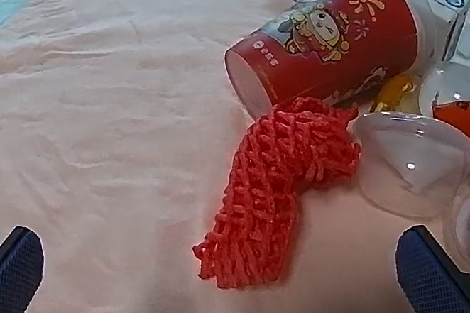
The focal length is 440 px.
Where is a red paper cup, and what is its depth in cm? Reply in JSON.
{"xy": [356, 33], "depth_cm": 23.8}
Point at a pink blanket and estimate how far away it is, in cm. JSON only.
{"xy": [40, 81], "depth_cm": 31.8}
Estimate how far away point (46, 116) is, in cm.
29.0
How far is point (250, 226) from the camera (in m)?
0.19
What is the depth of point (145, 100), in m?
0.29
